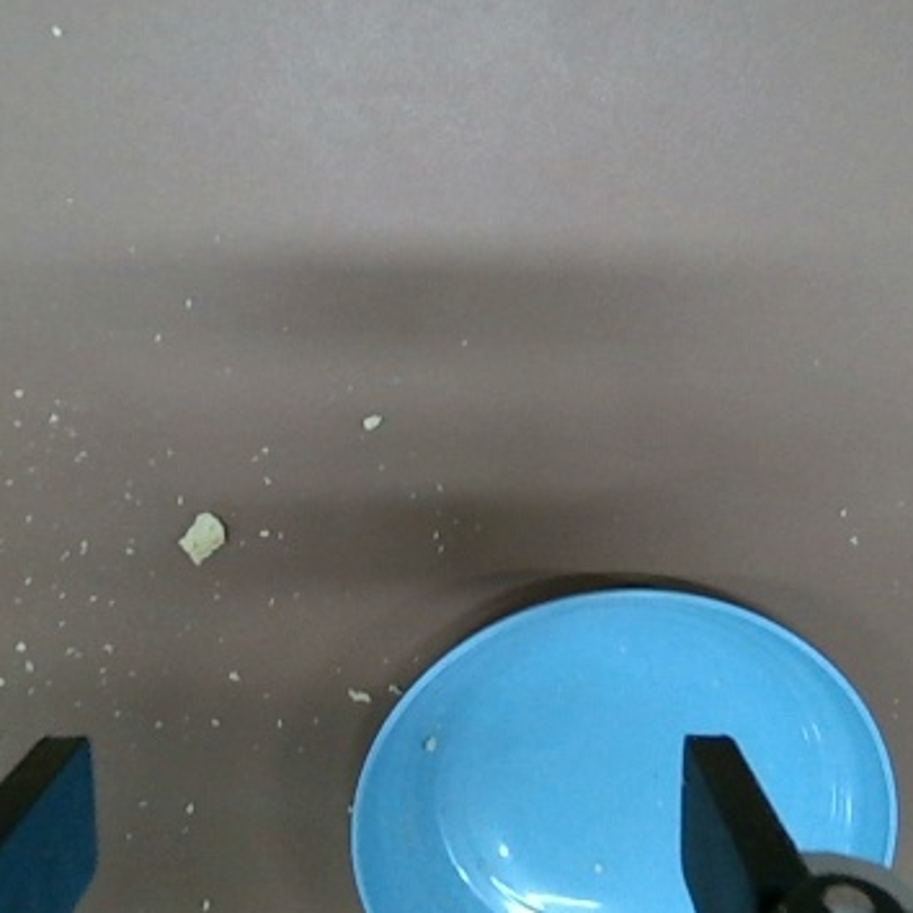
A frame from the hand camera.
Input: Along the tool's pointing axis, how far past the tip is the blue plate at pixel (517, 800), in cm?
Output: approx. 20.5 cm
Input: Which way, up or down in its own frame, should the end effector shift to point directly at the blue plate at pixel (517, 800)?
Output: down
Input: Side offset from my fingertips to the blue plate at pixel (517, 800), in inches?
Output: 1.3 in right
